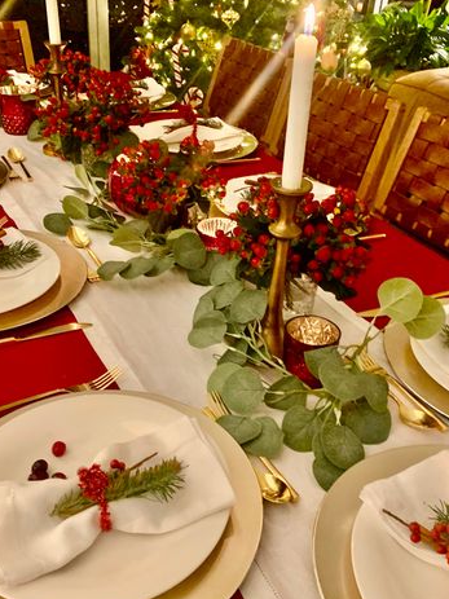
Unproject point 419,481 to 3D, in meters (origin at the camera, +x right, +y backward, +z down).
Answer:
(0.18, -0.55, 0.17)

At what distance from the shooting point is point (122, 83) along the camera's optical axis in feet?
4.00

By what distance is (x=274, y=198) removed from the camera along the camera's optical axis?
2.42 feet

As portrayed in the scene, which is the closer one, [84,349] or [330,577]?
[330,577]

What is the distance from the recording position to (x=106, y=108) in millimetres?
1236

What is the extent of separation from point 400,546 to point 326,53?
3.40 m

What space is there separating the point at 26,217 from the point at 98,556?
79 cm

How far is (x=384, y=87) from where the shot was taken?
4028mm

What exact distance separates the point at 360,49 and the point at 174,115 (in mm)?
2590

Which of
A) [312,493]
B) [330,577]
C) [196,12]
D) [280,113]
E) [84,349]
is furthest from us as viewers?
[196,12]

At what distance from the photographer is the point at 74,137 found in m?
1.30

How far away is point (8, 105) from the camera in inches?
60.2

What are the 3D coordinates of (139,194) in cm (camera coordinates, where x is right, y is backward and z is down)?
(-14, -102, -17)

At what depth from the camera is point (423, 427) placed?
0.69 m

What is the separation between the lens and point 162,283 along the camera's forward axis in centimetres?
96

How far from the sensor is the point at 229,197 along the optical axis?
3.67 feet

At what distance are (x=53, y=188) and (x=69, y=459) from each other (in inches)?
32.1

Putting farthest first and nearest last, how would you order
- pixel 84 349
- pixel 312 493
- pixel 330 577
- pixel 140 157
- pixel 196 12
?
pixel 196 12 → pixel 140 157 → pixel 84 349 → pixel 312 493 → pixel 330 577

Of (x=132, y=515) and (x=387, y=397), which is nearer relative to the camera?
(x=132, y=515)

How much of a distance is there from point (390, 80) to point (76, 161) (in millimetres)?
3250

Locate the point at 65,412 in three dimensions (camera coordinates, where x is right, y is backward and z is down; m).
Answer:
(-0.17, -0.63, 0.12)

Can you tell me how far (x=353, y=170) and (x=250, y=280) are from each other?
801 millimetres

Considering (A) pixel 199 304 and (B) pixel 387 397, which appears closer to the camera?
(B) pixel 387 397
